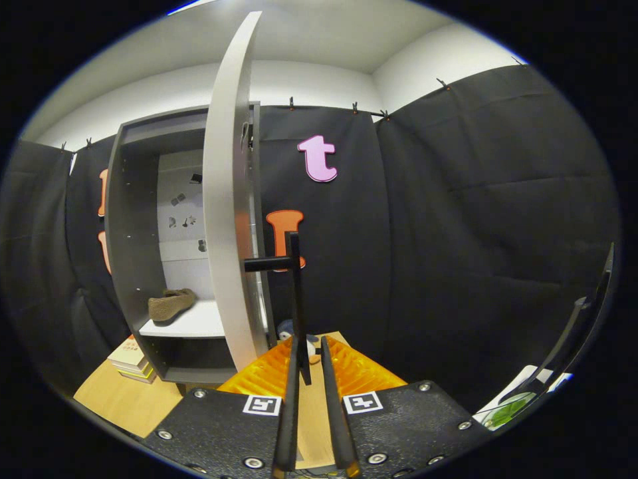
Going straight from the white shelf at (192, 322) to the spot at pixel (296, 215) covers 68 cm.
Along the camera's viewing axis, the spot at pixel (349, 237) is 104 cm out.
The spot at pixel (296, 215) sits 98 cm from the camera.
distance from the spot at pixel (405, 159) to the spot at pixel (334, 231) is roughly 57 cm
